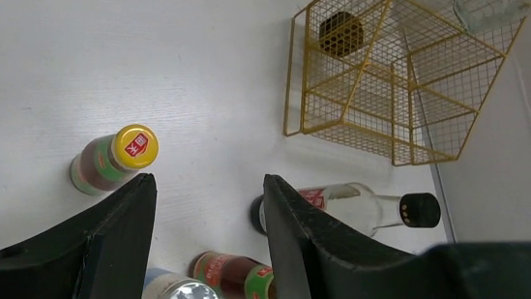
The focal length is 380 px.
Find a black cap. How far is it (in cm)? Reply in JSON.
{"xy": [420, 209], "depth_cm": 32.7}
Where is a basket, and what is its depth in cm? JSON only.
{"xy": [407, 59], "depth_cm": 75.4}
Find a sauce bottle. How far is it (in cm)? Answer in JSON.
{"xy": [244, 282], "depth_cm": 37.1}
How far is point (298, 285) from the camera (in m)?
0.081
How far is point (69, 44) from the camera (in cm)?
45.3
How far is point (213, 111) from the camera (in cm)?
53.1
